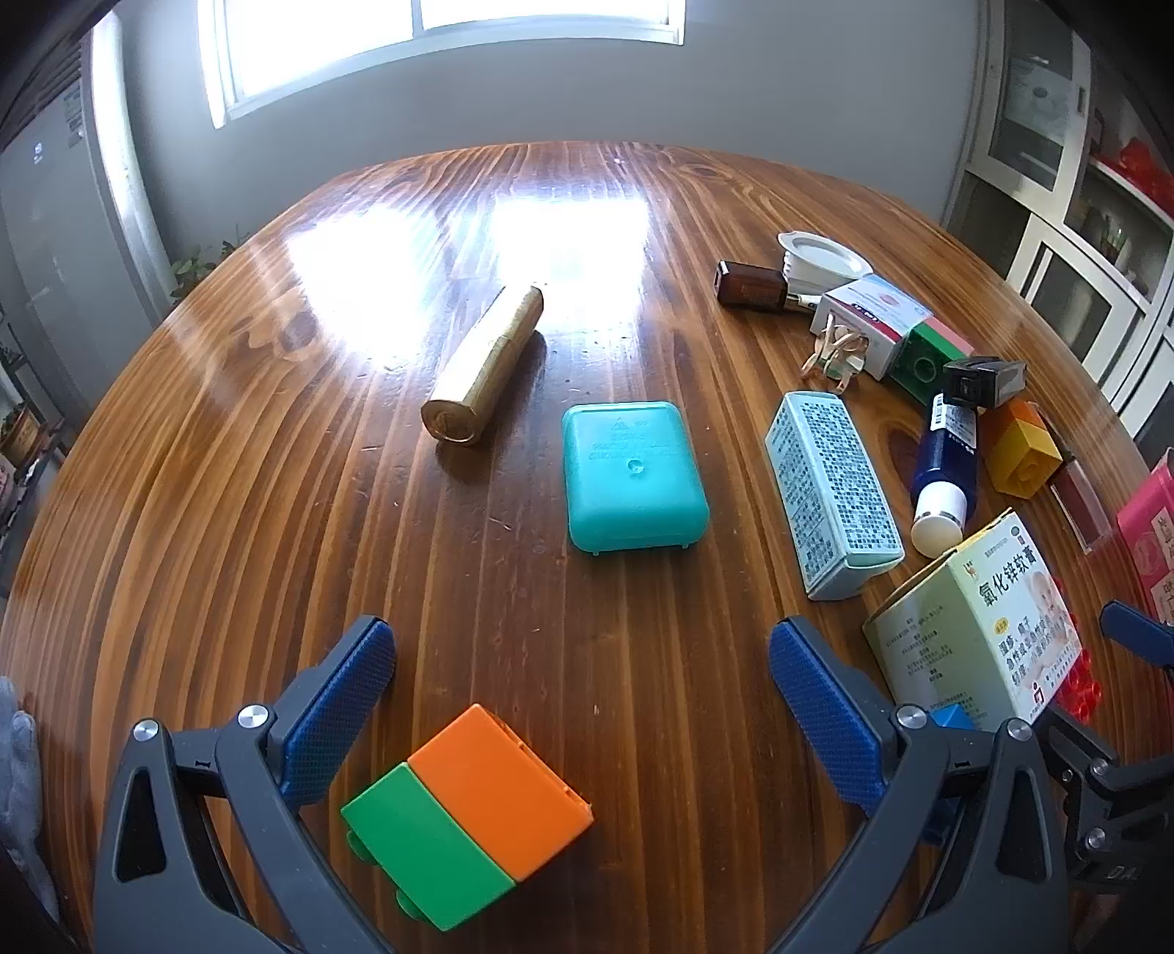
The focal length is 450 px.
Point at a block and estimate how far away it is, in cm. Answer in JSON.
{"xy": [478, 770], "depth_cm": 6.9}
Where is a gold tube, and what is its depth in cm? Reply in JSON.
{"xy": [458, 409], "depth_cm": 14.1}
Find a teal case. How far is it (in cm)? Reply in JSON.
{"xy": [633, 485], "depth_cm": 12.5}
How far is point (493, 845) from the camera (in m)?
0.060
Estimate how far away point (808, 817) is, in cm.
8.3
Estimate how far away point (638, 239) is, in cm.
26.9
